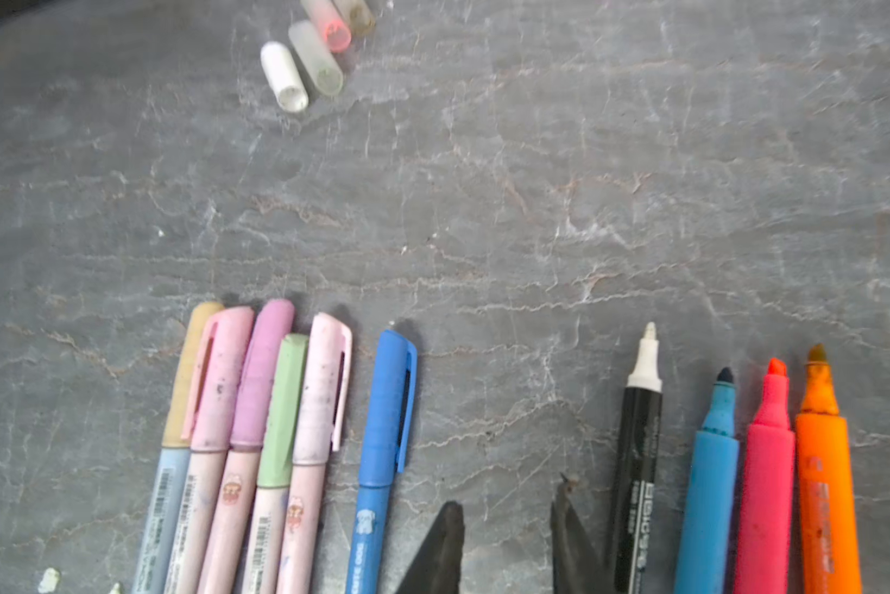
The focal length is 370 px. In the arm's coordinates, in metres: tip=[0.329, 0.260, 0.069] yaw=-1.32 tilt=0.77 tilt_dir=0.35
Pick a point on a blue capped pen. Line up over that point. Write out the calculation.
Blue capped pen: pixel (385, 406)
Where the gripper would land: (514, 495)
Error right in the image ≈ -0.051 m
Error up in the image ≈ 0.033 m
Image right, in the arm's axes = (cos(yaw), sin(yaw)) = (cos(-1.32), sin(-1.32)) = (0.248, -0.969)
Image up, in the arm's axes = (-sin(yaw), cos(yaw)) = (0.969, 0.248)
Move = error right * image right + error up * image up = -0.051 * (0.248, -0.969) + 0.033 * (0.969, 0.248) = (0.019, 0.058) m
Goal = tip + move = (0.329, 0.260) + (0.019, 0.058) = (0.348, 0.318) m
Length of the move = sqrt(0.019^2 + 0.058^2) = 0.061 m
Lined up to begin with (within 0.02 m)? 0.061 >= 0.02, so no
